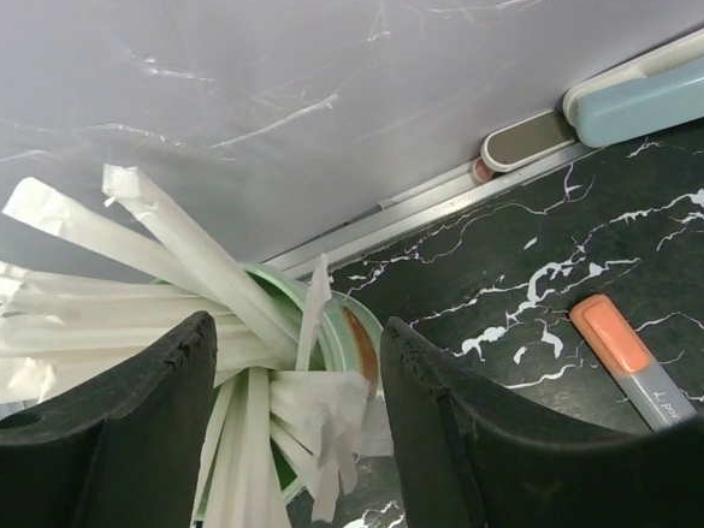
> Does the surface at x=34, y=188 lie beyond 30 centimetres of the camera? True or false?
false
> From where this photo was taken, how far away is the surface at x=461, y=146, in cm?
Its depth is about 35.2 centimetres.
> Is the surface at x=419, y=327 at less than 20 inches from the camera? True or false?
true
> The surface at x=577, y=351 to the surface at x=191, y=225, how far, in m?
My estimate is 0.245 metres.
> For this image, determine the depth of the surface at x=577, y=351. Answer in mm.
Somewhere near 322 millimetres.
